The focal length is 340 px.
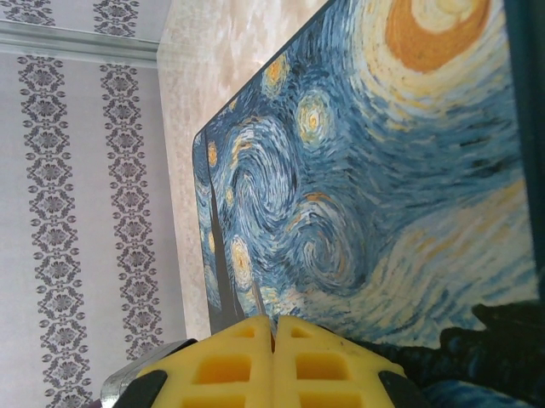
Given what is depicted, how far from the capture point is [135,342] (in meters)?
0.639

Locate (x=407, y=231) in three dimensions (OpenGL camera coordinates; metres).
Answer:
(0.025, -0.005, -0.063)

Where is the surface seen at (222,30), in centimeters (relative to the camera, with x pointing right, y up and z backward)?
(-5.1, 18.0, -33.7)

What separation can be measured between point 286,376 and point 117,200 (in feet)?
2.181

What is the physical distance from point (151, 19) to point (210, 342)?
0.685 m

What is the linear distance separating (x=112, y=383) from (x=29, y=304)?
556mm

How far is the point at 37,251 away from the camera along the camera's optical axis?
1.915 feet

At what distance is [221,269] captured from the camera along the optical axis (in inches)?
6.26

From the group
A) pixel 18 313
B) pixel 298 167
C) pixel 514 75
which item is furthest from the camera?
pixel 18 313

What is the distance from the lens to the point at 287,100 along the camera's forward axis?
0.307 feet

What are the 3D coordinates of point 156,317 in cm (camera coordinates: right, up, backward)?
(-23.0, -21.8, -66.0)

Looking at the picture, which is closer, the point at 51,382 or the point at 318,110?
the point at 318,110

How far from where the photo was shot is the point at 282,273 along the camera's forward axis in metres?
0.107

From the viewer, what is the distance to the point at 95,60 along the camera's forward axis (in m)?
0.655

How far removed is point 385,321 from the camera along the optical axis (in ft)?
0.228

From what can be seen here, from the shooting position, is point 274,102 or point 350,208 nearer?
point 350,208

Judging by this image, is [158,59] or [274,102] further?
[158,59]

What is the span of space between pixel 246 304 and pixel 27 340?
621 millimetres

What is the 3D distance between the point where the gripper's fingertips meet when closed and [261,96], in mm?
73

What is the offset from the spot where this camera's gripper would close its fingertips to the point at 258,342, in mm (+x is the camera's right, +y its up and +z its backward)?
(-4, 5, 18)

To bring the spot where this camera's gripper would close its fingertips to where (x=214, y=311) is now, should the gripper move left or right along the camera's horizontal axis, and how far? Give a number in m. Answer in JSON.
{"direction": "left", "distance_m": 0.032}

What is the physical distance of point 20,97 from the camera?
59.4 centimetres

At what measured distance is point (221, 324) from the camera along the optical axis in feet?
0.556

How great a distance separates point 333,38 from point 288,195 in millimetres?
42

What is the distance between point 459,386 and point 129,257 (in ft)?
2.209

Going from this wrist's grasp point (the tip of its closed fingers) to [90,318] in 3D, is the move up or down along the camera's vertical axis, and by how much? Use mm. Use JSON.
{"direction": "down", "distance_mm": 169}

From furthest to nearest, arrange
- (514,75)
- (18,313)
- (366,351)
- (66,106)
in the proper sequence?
(66,106) > (18,313) > (366,351) > (514,75)
